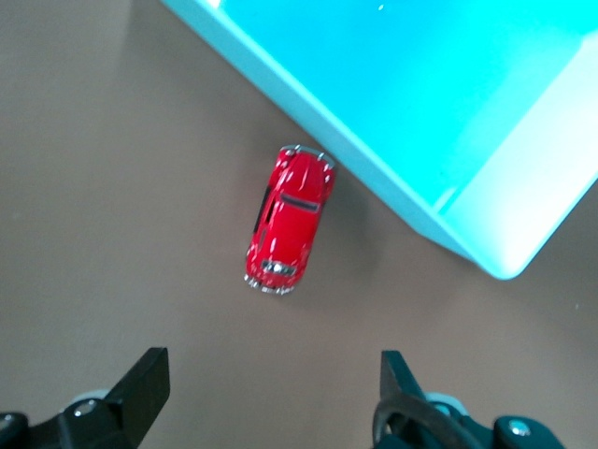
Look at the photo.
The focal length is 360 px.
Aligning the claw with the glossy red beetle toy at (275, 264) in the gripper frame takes 0.007 m to the left and 0.021 m up.
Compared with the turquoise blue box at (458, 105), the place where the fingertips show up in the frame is lower.
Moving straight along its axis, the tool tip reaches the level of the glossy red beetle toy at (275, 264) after 0.098 m.
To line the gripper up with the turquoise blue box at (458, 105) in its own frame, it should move 0.143 m to the right and 0.144 m up.
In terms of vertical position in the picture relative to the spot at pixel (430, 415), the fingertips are further up.
